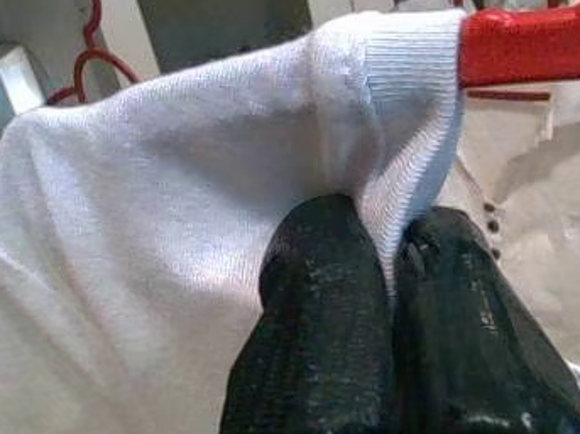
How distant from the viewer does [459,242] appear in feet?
0.247

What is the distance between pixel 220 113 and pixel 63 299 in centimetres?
5.5

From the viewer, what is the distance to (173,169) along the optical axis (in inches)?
4.21

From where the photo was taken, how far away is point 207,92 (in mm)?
99

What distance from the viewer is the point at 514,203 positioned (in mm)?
546

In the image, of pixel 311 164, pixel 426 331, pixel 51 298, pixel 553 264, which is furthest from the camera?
pixel 553 264

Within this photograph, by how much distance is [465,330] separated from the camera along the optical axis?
65 mm

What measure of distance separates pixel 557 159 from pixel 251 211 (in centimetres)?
45.4

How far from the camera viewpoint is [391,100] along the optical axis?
0.266 feet

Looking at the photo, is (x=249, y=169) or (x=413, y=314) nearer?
(x=413, y=314)

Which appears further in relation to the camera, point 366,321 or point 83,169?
point 83,169

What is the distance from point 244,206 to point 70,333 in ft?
0.176

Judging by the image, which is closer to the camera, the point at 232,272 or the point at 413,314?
the point at 413,314

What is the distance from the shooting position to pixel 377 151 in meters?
0.084

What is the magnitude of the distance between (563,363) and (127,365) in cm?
8.6

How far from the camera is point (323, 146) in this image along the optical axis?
8.9cm

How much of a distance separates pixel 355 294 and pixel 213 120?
4.1 centimetres

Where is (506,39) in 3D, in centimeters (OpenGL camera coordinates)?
(2.5, 2.0, -7.7)

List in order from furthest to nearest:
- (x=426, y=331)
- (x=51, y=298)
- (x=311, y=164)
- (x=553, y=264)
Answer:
(x=553, y=264), (x=51, y=298), (x=311, y=164), (x=426, y=331)

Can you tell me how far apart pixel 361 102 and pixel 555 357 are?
0.036 metres

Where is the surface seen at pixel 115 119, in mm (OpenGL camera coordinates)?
(-28, 16, -111)

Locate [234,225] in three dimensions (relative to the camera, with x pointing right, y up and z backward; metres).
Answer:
(-0.008, -0.001, -0.104)

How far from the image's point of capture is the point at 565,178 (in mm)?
511
